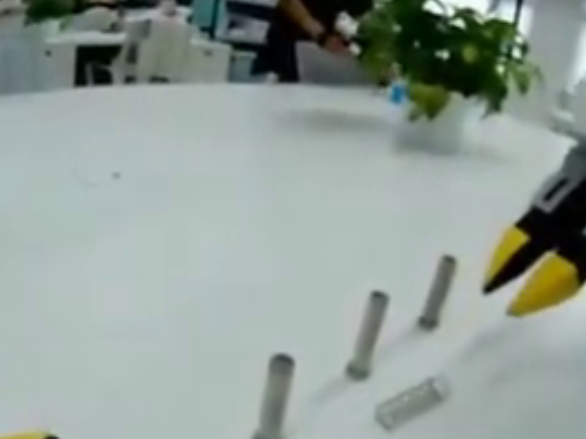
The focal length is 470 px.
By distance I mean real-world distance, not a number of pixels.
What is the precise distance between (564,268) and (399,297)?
5.99 inches

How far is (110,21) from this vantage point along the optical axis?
3.058 meters

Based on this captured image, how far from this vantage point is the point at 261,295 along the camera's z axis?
0.355 metres

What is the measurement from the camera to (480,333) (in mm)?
343

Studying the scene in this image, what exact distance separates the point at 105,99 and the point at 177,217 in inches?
25.37

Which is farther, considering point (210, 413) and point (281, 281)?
point (281, 281)

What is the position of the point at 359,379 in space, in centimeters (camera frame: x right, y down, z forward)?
(4.0, 10.0, 28.0)

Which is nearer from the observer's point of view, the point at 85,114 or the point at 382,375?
the point at 382,375

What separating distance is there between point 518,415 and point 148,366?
232 millimetres

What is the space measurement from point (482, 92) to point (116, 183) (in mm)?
697

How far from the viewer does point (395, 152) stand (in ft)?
2.781

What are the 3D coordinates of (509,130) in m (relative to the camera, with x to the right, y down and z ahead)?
(0.724, -0.306, 1.455)

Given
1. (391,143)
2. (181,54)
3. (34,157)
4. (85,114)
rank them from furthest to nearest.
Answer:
(181,54), (391,143), (85,114), (34,157)

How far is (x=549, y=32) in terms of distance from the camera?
389.4 centimetres

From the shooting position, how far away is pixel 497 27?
0.806m

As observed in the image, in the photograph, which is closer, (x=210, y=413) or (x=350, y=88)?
(x=210, y=413)

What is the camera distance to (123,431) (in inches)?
8.46

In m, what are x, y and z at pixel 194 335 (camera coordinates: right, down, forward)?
(-0.065, 0.075, 0.299)

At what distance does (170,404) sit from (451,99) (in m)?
0.806

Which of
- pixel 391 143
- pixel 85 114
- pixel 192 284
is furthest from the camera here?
pixel 391 143

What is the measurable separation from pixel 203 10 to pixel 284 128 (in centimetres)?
341.8

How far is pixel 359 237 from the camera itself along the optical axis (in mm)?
480

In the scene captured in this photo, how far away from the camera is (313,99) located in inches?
50.56
